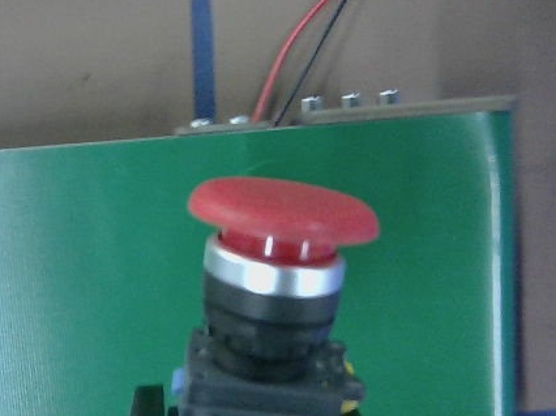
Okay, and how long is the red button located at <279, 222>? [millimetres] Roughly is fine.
43

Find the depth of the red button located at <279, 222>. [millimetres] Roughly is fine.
128

